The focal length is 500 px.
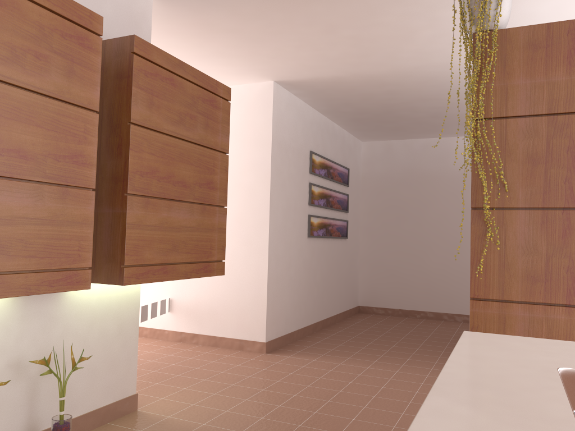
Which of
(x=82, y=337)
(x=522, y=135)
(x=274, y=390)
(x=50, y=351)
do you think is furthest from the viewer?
(x=274, y=390)

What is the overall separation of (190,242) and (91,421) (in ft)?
3.52

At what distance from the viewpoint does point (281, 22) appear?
3.36 metres

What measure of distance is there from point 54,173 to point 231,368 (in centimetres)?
246

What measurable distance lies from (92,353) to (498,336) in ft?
6.93

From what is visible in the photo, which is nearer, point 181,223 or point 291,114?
point 181,223

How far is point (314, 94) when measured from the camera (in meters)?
4.99

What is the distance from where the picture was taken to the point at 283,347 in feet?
15.7

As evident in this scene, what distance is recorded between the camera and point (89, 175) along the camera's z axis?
7.01 ft

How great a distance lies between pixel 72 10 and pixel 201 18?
1.40 m

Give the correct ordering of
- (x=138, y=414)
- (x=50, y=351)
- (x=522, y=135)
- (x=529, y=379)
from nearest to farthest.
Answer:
(x=529, y=379) < (x=522, y=135) < (x=50, y=351) < (x=138, y=414)

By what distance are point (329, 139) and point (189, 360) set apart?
314 cm

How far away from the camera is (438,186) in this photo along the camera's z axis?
6.86 meters

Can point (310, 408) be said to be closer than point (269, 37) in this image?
Yes

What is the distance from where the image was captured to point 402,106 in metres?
5.35

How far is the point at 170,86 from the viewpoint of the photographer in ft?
8.65

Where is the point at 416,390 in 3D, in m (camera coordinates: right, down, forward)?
(0.91, 1.23, 3.51)

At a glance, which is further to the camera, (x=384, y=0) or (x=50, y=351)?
(x=384, y=0)

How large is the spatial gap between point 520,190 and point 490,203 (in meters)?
0.13

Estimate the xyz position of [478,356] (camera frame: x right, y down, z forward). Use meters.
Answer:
(0.42, 0.31, 1.09)

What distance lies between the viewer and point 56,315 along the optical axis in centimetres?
243

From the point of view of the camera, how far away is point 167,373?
3.76 meters

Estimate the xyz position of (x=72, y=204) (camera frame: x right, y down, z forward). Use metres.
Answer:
(-0.89, -0.05, 2.06)
